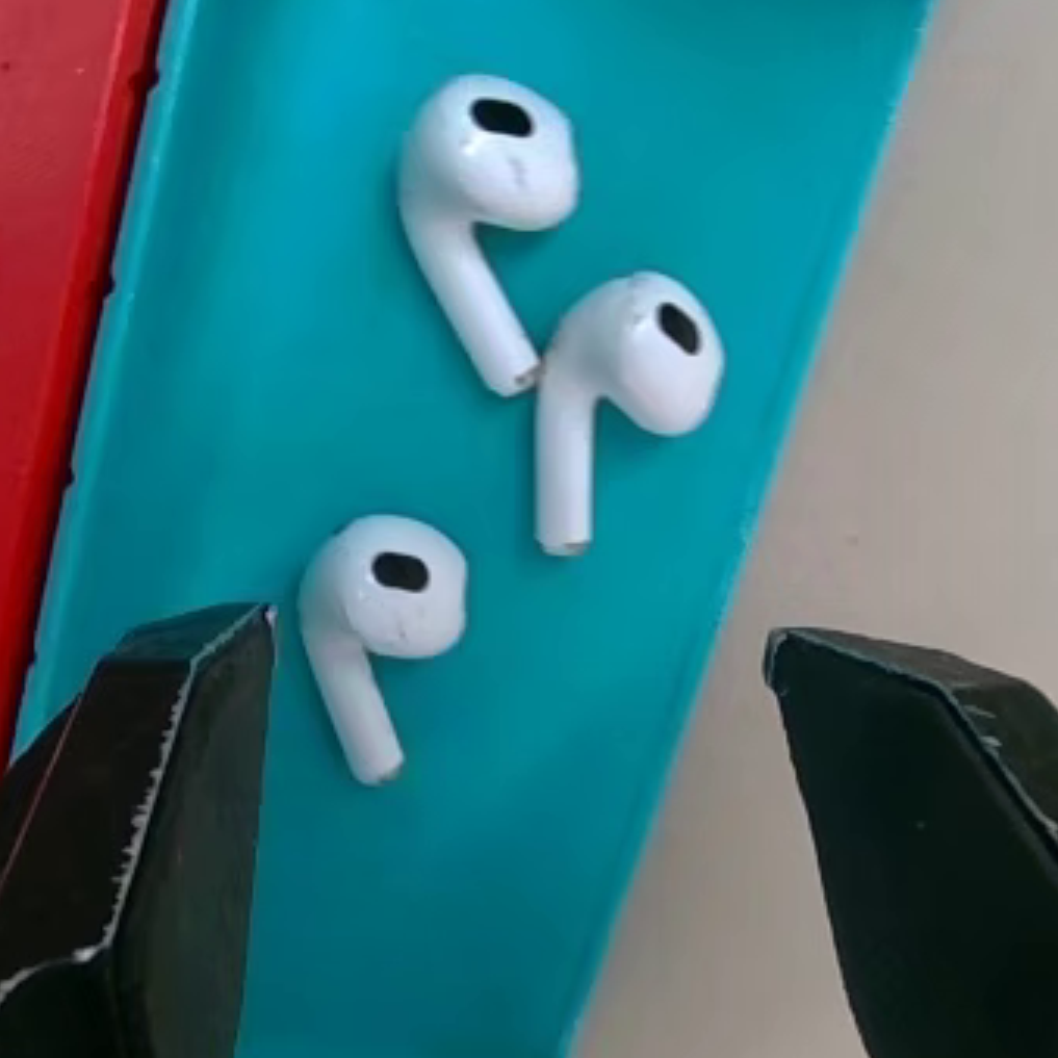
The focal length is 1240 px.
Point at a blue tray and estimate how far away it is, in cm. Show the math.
Location: (713, 1)
Edge pixels: (120, 250), (753, 508)
Span in the image = sqrt((753 - 120)**2 + (508 - 250)**2) = 684 px
Physical span ~ 7.5 cm
Distance from the camera = focal length * physical span / span in the image = 1240 * 7.5 / 684 = 13.6 cm
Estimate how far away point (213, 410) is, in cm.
13.1
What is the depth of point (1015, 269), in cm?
14.3
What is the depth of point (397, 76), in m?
0.125
